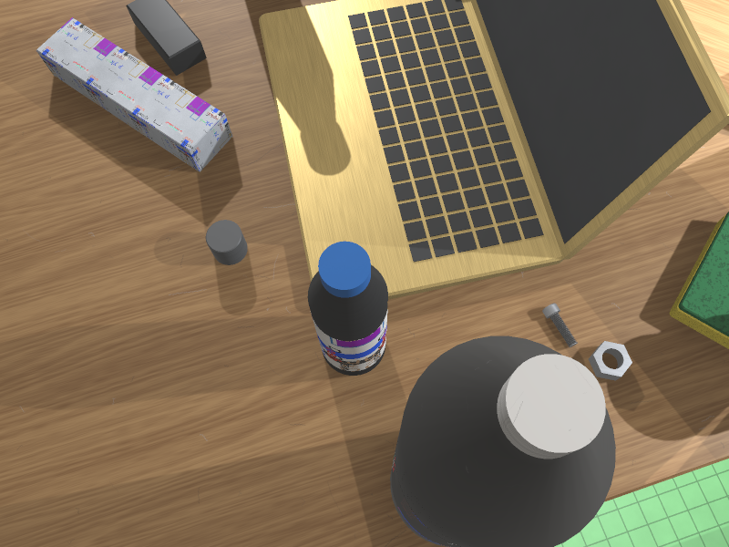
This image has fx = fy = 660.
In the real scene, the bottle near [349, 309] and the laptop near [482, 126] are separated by 0.271 meters, point to point.
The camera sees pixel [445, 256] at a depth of 0.544 meters.
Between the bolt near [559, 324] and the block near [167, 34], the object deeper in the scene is the block.
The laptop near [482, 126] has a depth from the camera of 0.590 meters.
